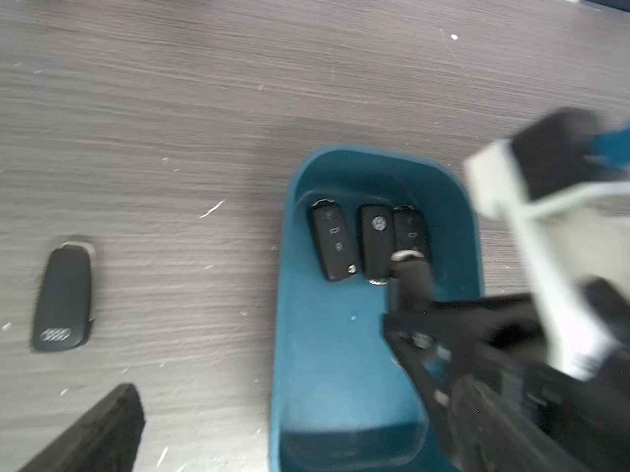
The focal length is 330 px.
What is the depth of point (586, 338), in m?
0.122
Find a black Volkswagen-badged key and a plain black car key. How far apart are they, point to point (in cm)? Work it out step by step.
Black Volkswagen-badged key: at (412, 238), depth ≈ 30.7 cm
Plain black car key: at (375, 220), depth ≈ 30.2 cm
Difference in the image plane ≈ 3.8 cm
Depth difference = 30.7 − 30.2 = 0.5 cm
Total distance = √(difference in the image plane² + depth difference²) = √(3.8² + 0.5²) = 3.8 cm
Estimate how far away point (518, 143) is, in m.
0.141
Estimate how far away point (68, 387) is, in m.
0.234
